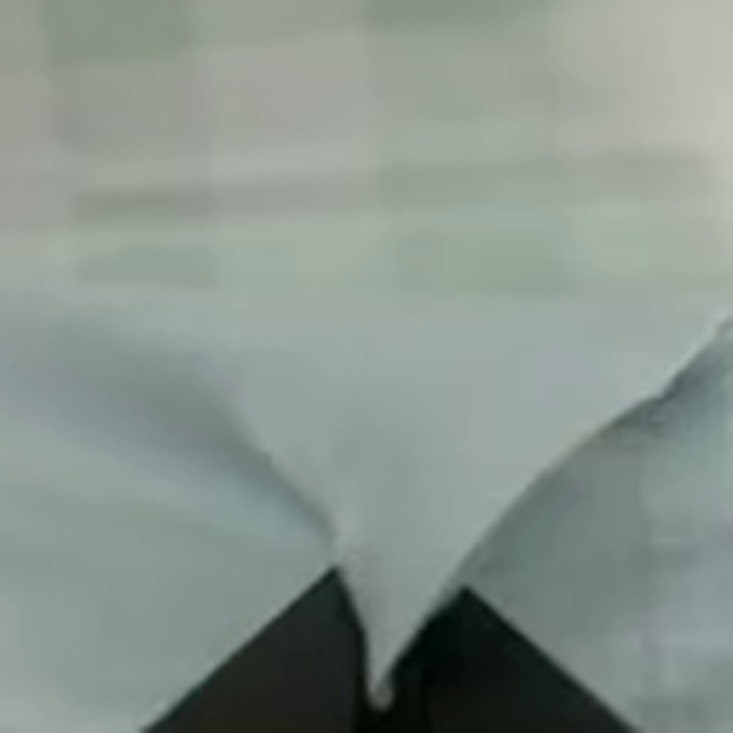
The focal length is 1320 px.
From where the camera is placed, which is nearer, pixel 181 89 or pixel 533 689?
pixel 533 689

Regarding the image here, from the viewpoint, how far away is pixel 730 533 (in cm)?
25.8

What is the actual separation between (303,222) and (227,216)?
1.9cm

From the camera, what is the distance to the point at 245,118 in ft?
0.936

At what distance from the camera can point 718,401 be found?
0.254 metres

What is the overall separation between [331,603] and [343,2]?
0.143 m

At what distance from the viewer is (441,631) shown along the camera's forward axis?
0.162 m

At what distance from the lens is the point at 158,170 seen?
0.298 metres

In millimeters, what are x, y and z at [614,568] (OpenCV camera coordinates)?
(49, 40, 263)

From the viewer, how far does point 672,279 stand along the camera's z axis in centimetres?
25.5

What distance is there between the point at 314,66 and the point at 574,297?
0.238 feet

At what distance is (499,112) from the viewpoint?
26.2 cm

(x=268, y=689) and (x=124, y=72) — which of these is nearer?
(x=268, y=689)

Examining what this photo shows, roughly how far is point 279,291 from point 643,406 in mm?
85

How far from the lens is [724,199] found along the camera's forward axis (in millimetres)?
249

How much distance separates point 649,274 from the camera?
0.844 feet

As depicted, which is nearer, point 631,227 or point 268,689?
point 268,689

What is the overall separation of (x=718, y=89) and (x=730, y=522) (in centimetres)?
8.3

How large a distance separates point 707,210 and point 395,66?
69mm

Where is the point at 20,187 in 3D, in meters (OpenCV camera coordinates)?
(-0.083, -0.043, 0.315)

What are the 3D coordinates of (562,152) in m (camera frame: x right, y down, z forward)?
(0.039, -0.042, 0.259)
